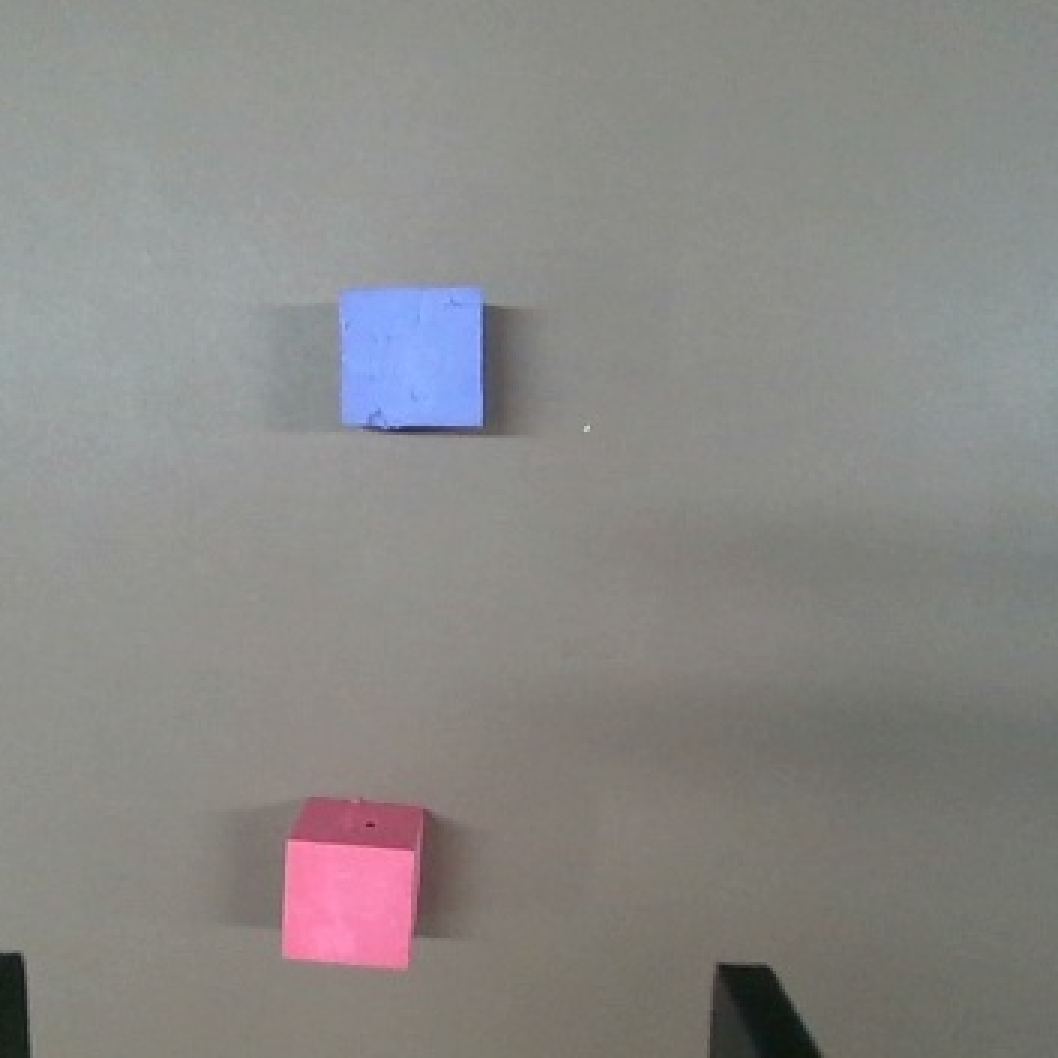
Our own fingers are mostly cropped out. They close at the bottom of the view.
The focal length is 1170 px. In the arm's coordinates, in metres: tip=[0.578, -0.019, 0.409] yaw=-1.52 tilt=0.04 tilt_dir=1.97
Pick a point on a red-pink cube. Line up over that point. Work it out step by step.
Red-pink cube: at (352, 879)
Going straight down, the gripper lands at: (458, 630)
Offset right in the image ≈ -0.050 m
Offset up in the image ≈ -0.109 m
Image right, in the arm's axes = (cos(yaw), sin(yaw)) = (cos(-1.52), sin(-1.52)) = (0.051, -0.999)
Image up, in the arm's axes = (-sin(yaw), cos(yaw)) = (0.999, 0.051)
Move = offset right × image right + offset up × image up = -0.050 × (0.051, -0.999) + (-0.109) × (0.999, 0.051) = (-0.111, 0.044) m
Goal = tip + move = (0.578, -0.019) + (-0.111, 0.044) = (0.467, 0.025) m
Length of the move = √((-0.111)² + 0.044²) = 0.119 m
Lined up to begin with (within 0.02 m)? 0.119 ≥ 0.02, so no
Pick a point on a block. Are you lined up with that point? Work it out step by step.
Block: at (412, 340)
Going straight down, the gripper lands at: (458, 630)
Offset right in the image ≈ -0.016 m
Offset up in the image ≈ 0.135 m
Image right, in the arm's axes = (cos(yaw), sin(yaw)) = (cos(-1.52), sin(-1.52)) = (0.051, -0.999)
Image up, in the arm's axes = (-sin(yaw), cos(yaw)) = (0.999, 0.051)
Move = offset right × image right + offset up × image up = -0.016 × (0.051, -0.999) + 0.135 × (0.999, 0.051) = (0.134, 0.023) m
Goal = tip + move = (0.578, -0.019) + (0.134, 0.023) = (0.712, 0.004) m
Length of the move = √(0.134² + 0.023²) = 0.136 m
Lined up (within 0.02 m)? 0.136 ≥ 0.02, so no
